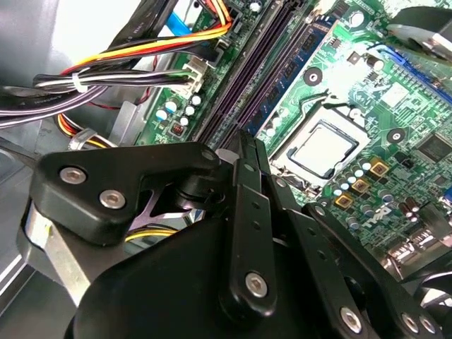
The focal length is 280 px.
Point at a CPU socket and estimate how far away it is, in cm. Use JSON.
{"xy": [327, 140], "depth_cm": 19.7}
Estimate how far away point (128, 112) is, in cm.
21.1
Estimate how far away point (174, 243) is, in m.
0.075
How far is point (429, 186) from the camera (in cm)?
21.5
